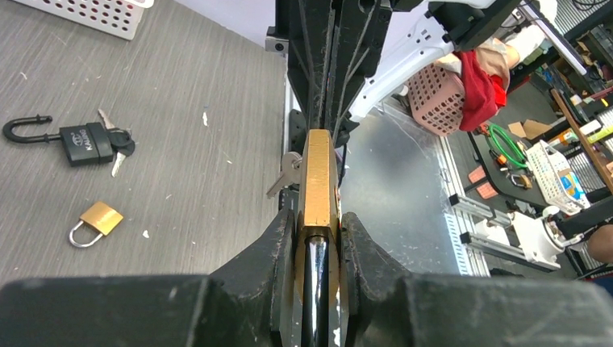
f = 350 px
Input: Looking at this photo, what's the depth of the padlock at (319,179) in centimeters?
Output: About 12.6 cm
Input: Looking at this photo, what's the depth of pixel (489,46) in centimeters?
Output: About 96.6 cm
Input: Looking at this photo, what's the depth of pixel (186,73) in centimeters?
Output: About 64.7 cm
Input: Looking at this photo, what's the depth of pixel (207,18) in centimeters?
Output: About 76.1 cm
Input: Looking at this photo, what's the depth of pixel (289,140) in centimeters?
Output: About 70.3 cm
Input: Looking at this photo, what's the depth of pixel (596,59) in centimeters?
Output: About 400.2 cm
